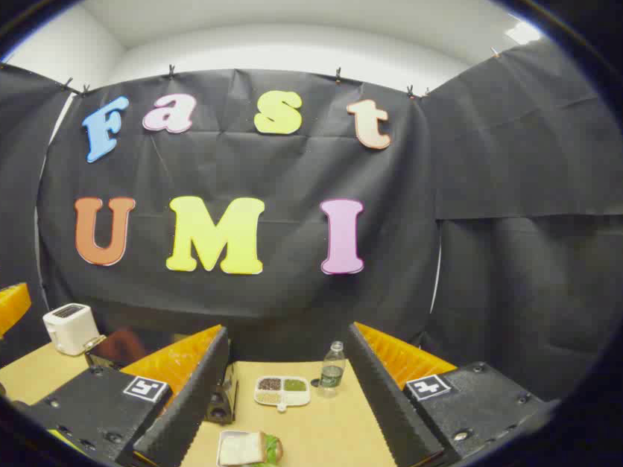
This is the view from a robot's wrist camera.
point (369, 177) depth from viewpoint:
92 centimeters.
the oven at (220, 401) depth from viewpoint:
35 centimeters.
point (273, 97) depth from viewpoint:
90 centimeters.
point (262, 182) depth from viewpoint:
87 centimeters.
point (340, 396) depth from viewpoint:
53 centimeters.
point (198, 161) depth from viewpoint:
81 centimeters.
